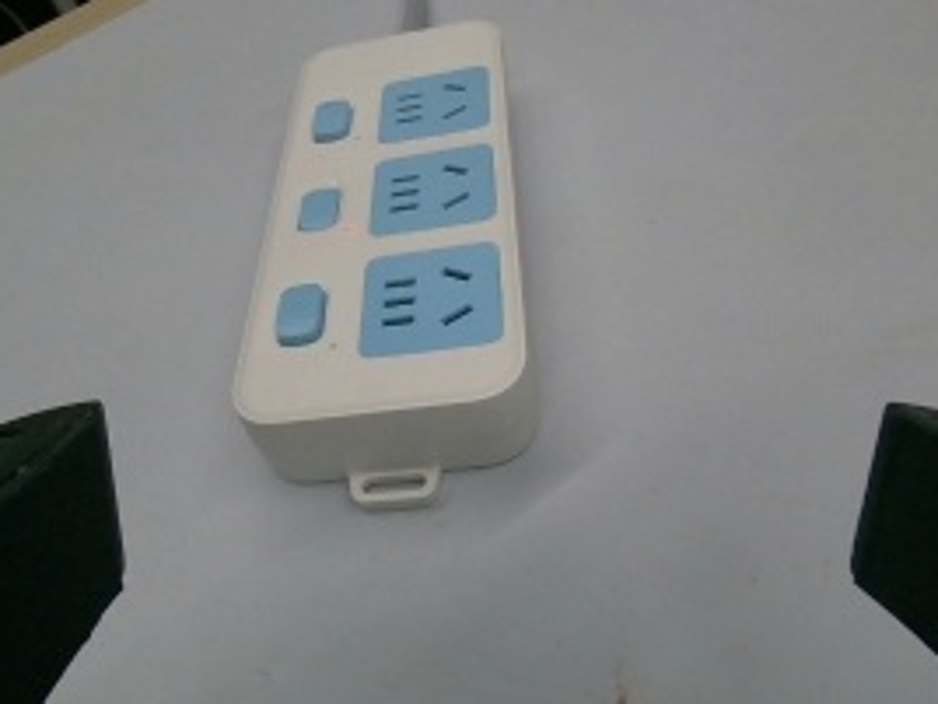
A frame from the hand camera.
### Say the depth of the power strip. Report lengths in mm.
The depth is 194 millimeters.

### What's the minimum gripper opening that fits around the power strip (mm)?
Just about 68 millimeters.

